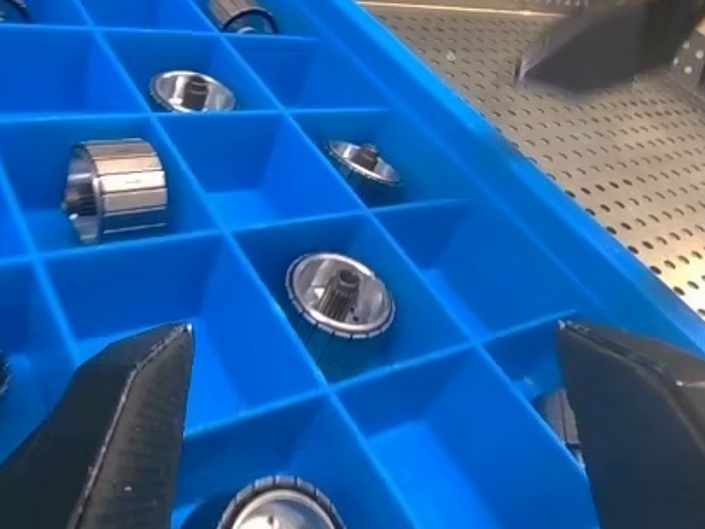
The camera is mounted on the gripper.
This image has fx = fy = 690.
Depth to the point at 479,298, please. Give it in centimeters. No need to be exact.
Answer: About 25 centimeters.
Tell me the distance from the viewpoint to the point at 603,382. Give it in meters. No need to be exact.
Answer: About 0.09 meters.
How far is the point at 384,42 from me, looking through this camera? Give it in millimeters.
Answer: About 285 millimeters.
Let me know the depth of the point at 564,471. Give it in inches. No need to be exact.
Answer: About 7 inches.
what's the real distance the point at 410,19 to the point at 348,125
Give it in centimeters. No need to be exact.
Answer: About 28 centimeters.
